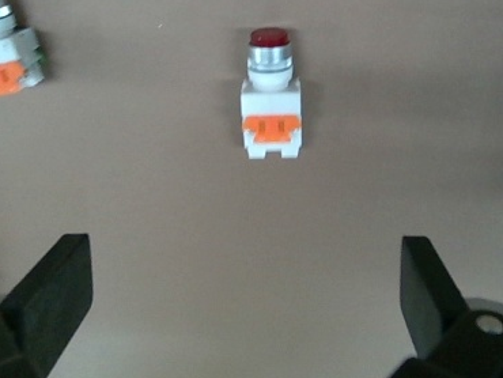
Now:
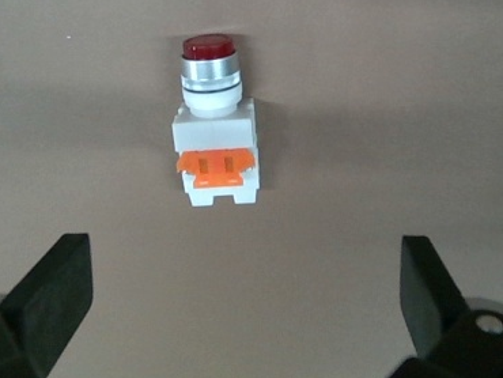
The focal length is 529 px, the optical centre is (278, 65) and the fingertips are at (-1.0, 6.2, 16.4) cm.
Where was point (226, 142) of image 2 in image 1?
[279, 109]
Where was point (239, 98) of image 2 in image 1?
[290, 77]
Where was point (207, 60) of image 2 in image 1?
[269, 47]
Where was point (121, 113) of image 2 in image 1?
[197, 84]
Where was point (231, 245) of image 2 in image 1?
[276, 190]
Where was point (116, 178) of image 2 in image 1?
[189, 135]
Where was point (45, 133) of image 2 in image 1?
[137, 99]
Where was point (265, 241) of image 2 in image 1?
[303, 187]
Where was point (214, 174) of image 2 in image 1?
[269, 133]
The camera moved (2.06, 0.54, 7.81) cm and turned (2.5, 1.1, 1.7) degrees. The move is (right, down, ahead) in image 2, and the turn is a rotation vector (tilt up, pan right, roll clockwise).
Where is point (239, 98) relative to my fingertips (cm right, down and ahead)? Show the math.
In image 1: (290, 77)
Lens distortion: small
Without the rotation = (290, 77) rotated by (-2.5, -1.1, -1.7) degrees = (281, 100)
Shift in x = 281 − 239 = 42 px
Pixels from centre = 281 − 278 = 3 px
Depth = (focal length × move right − pixels from centre × move ahead) / shift = (529 × 2.06 − 3 × 7.81) / 42 = (1089.74 − 23.43) / 42 = 1066.31 / 42 = 25.4 cm
Right of the camera = (x − centre x) × depth / focal length = (239 − 278) × 25.4 / 529 = -1.9 cm
Down from the camera = (y − centre y) × depth / focal length = (98 − 65) × 25.4 / 529 = 1.6 cm
From the fingertips = (right, down, depth) − fingertips = (-1.9, 1.6, 25.4) − (-1.0, 6.2, 16.4) = (-0.9, -4.6, 9.0) cm
Between the fingers? no
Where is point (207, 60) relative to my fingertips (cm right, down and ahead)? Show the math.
In image 1: (269, 47)
Lens distortion: small
Without the rotation = (269, 47) rotated by (-2.5, -1.1, -1.7) degrees = (259, 71)
Shift in x = 259 − 207 = 52 px
Pixels from centre = 259 − 278 = -19 px
Depth = (focal length × move right − pixels from centre × move ahead) / shift = (529 × 2.06 − (-19) × 7.81) / 52 = (1089.74 − (-148.39)) / 52 = 1238.13 / 52 = 23.8 cm
Right of the camera = (x − centre x) × depth / focal length = (207 − 278) × 23.8 / 529 = -3.2 cm
Down from the camera = (y − centre y) × depth / focal length = (60 − 65) × 23.8 / 529 = -0.2 cm
From the fingertips = (right, down, depth) − fingertips = (-3.2, -0.2, 23.8) − (-1.0, 6.2, 16.4) = (-2.2, -6.4, 7.4) cm
Between the fingers? no
